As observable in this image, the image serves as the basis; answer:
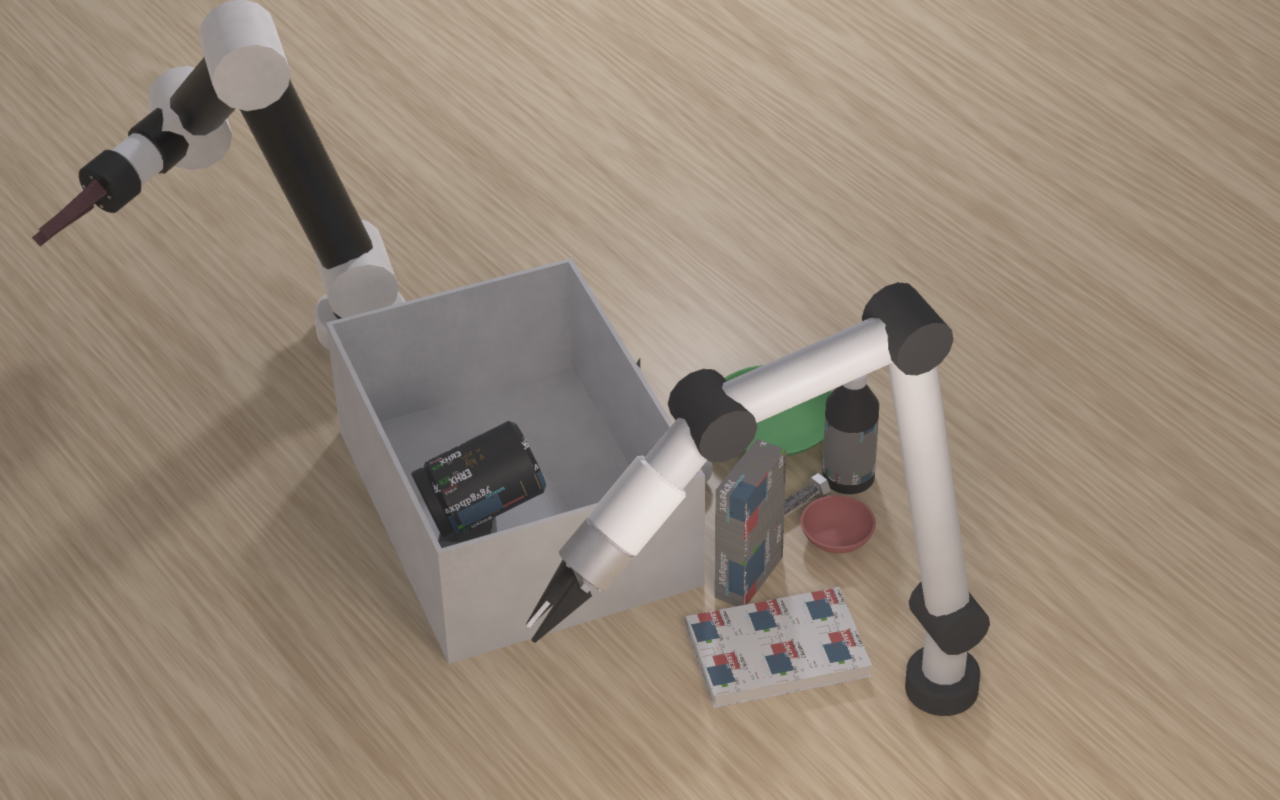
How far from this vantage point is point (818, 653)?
2.724 meters

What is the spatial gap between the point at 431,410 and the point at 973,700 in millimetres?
764

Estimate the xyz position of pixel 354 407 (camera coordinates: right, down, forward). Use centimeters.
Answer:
(-32.3, 0.8, 287.9)

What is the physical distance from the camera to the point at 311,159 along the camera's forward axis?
2935 mm

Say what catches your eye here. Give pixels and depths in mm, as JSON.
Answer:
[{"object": "book", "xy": [777, 647], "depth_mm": 2731}, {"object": "box", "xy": [749, 523], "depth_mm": 2720}]

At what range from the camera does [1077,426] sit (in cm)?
301.0

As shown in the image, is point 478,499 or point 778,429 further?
point 778,429

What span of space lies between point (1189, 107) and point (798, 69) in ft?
1.771

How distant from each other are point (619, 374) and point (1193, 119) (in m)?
1.018

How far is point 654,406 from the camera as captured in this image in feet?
9.198

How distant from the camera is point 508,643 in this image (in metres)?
2.762

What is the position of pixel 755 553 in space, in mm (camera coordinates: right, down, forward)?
(126, 167, 2770)

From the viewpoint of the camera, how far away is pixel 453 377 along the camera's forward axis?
3.029m

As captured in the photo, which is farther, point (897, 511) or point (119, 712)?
point (897, 511)

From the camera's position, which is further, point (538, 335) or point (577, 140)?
point (577, 140)

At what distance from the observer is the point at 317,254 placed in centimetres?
305.1

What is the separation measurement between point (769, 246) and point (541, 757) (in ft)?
2.905

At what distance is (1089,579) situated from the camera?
2.825 m
